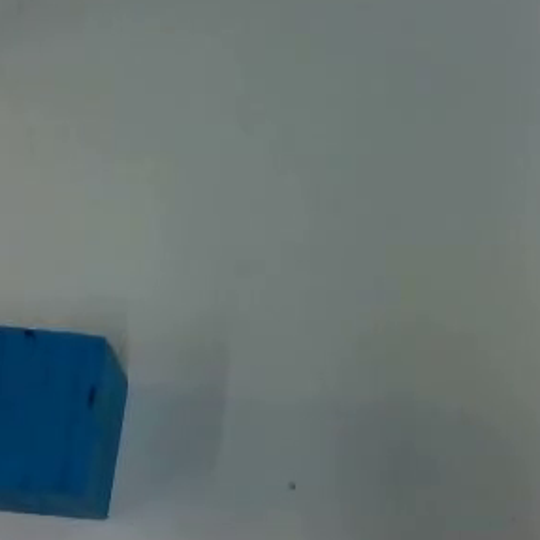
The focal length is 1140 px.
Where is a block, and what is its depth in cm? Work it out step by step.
Position in the image: (23, 420)
Edge pixels: (10, 511), (36, 330)
Size in the image = √((36 − 10)² + (511 − 330)²) = 183 px
Physical size ≈ 6.0 cm
Depth = focal length × physical size / size in the image = 1140 × 6.0 / 183 = 37.4 cm
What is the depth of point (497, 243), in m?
0.417
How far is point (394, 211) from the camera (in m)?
0.422
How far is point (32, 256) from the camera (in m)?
0.421
